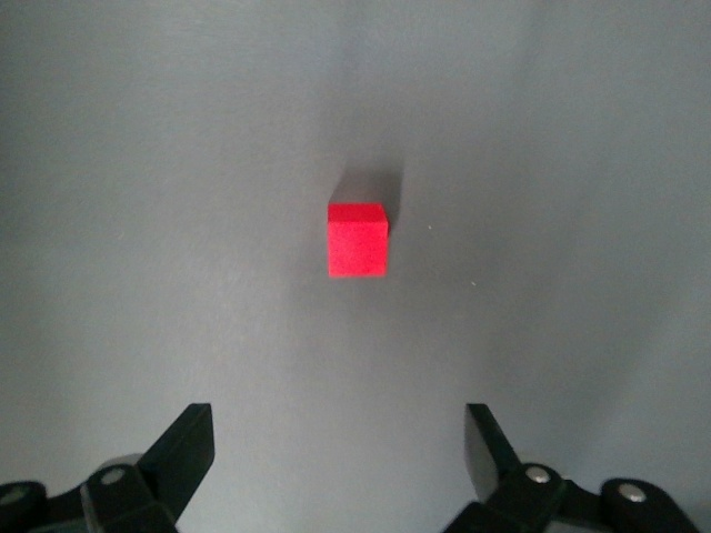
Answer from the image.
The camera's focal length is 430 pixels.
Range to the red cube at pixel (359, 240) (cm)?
25.2
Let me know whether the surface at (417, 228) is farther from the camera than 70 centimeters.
No.
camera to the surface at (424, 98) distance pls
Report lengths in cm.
25.2
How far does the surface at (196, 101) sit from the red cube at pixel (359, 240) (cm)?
12.3
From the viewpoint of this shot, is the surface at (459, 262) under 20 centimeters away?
No.
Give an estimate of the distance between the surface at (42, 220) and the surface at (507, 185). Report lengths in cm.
30.0
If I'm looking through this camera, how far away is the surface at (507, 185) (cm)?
28.1
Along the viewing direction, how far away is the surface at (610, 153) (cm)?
27.5
